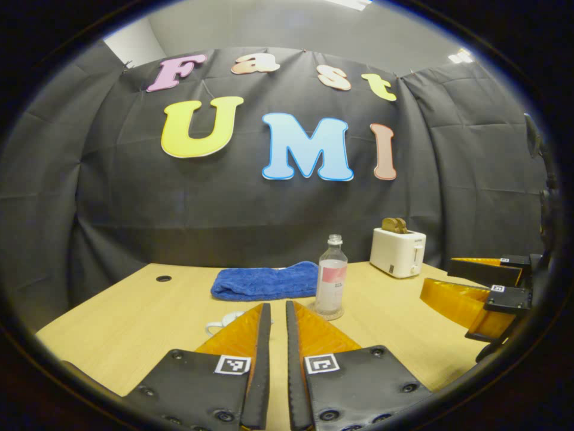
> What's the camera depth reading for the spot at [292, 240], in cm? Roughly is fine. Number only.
73
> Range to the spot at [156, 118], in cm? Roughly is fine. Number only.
59
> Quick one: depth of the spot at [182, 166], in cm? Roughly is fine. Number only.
63
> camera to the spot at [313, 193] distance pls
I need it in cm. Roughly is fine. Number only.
73
